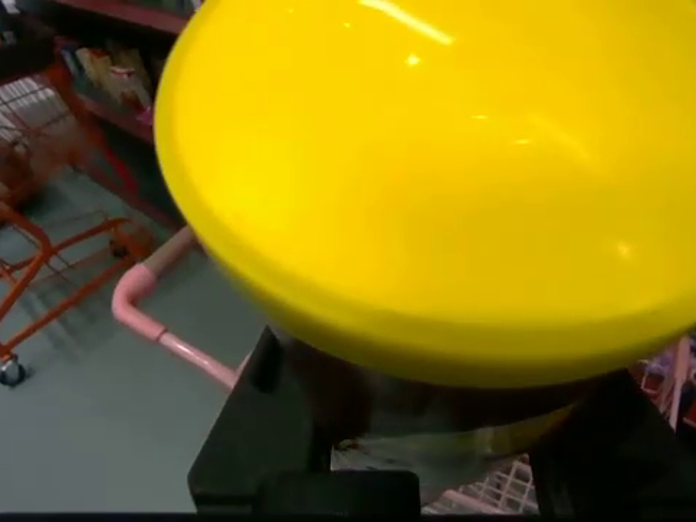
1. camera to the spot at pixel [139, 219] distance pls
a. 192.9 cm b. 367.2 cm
a
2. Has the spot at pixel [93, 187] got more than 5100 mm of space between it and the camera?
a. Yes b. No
b
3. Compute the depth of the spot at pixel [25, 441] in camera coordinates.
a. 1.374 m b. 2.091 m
a
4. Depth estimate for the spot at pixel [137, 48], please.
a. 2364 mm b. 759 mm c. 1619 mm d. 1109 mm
c
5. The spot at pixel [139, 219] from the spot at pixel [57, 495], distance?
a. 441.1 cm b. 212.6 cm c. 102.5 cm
c
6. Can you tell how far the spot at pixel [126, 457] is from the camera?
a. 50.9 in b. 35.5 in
a
